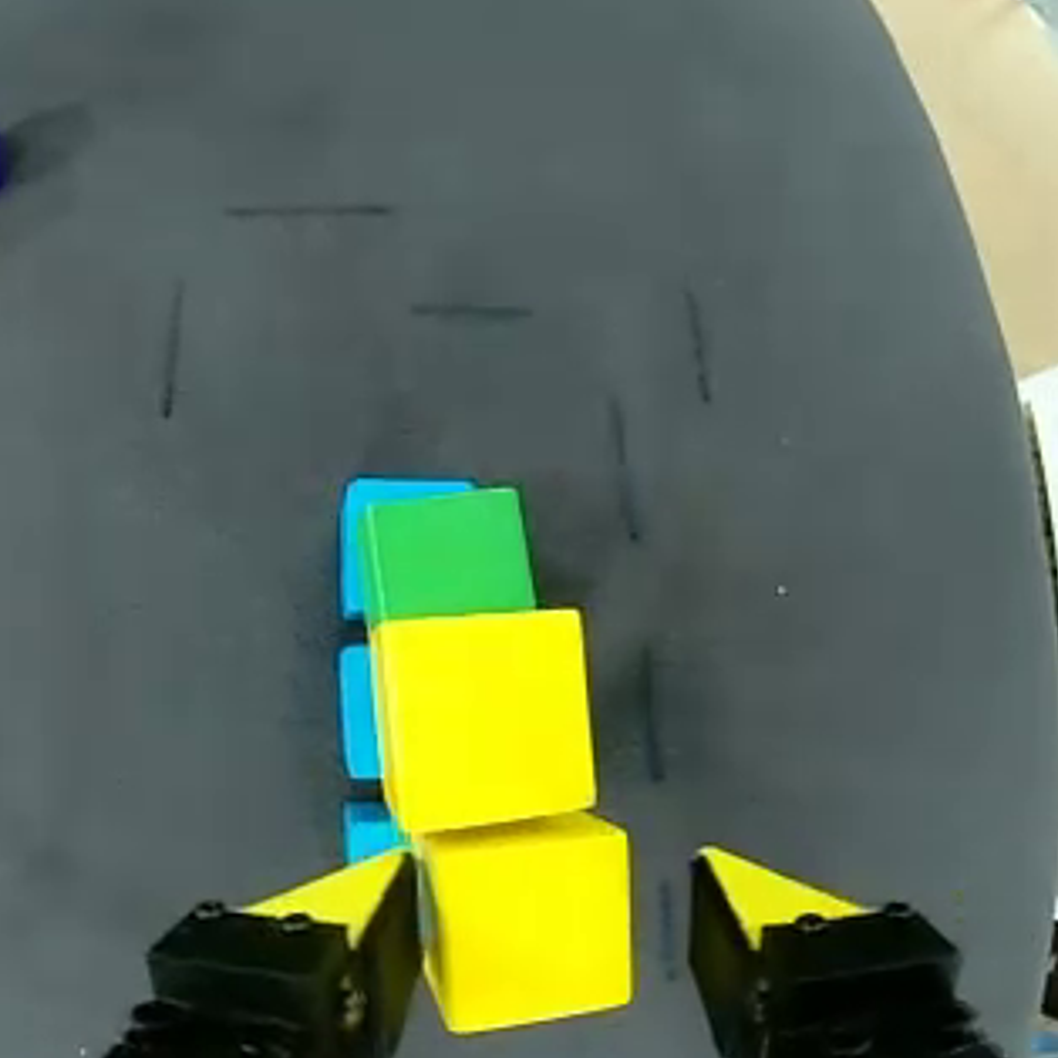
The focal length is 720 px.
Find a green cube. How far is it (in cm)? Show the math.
Location: (443, 557)
Edges: (367, 563), (528, 547)
Apparent size = sqrt((528 - 367)^2 + (563 - 547)^2) = 162 px
True size: about 3.0 cm
Depth = focal length * true size / apparent size = 720 * 3.0 / 162 = 13.3 cm
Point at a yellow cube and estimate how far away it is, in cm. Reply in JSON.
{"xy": [527, 897], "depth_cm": 9.8}
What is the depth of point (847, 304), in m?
0.249
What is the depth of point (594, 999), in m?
0.100
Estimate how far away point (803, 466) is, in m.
0.231
